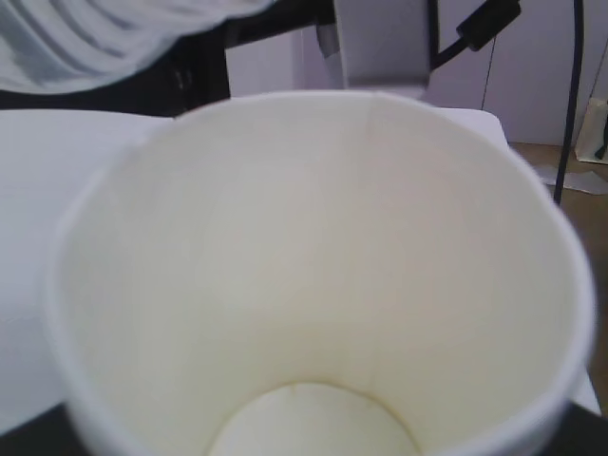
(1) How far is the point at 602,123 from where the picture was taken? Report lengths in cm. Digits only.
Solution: 169.7
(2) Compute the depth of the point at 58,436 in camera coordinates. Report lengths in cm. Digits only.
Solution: 6.5
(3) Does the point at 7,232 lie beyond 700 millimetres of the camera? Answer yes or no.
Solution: no
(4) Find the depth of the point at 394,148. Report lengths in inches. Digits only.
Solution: 3.7
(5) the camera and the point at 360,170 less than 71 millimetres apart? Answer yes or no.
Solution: no
